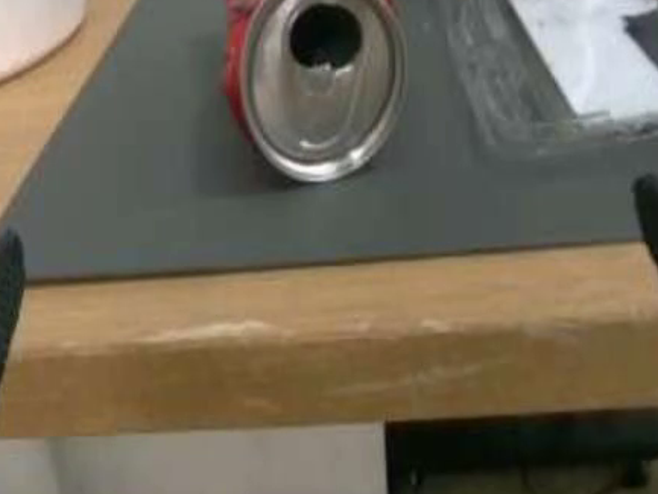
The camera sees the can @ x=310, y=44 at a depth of 239 millimetres.
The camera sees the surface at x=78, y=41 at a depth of 396 millimetres.
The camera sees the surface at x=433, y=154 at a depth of 259 millimetres.
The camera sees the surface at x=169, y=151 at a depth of 280 millimetres.
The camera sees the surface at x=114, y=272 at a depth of 224 millimetres.
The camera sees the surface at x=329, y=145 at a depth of 247 millimetres.
